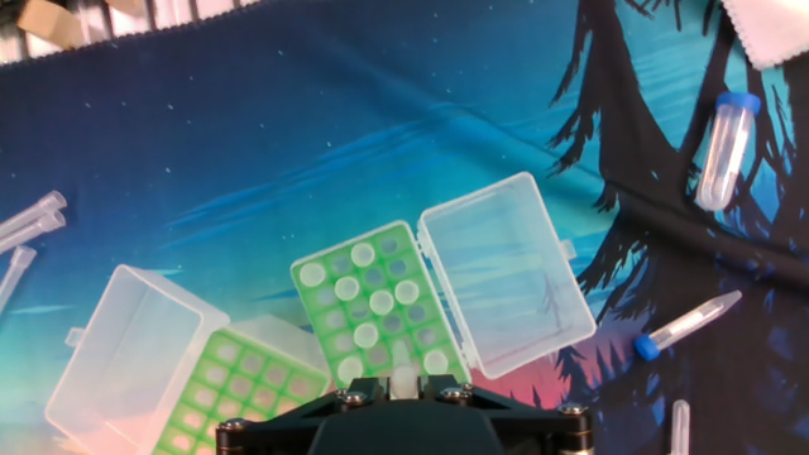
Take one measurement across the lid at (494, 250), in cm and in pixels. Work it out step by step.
Actual size ≈ 15.9 cm
Edge pixels: (472, 193), (537, 356)
Size in the image = √((537 − 472)² + (356 − 193)²) = 175 px
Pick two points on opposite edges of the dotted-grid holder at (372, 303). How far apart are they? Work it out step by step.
Actual size ≈ 8.4 cm
Edge pixels: (321, 345), (436, 298)
Size in the image = √((436 − 321)² + (345 − 298)²) = 124 px
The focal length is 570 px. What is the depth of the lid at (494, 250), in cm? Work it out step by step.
Distance = focal length × actual size ÷ size in the image = 570 × 15.9 ÷ 175 = 51.8 cm
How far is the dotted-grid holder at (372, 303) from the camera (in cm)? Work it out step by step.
Distance = focal length × actual size ÷ size in the image = 570 × 8.4 ÷ 124 = 38.6 cm
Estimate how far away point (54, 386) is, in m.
0.515
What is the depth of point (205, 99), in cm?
52.5
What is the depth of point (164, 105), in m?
0.525
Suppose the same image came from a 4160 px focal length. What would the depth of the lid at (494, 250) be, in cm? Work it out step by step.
Distance = focal length × actual size ÷ size in the image = 4160 × 15.9 ÷ 175 = 378.0 cm
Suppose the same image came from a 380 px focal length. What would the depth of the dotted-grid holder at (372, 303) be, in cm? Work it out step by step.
Distance = focal length × actual size ÷ size in the image = 380 × 8.4 ÷ 124 = 25.7 cm
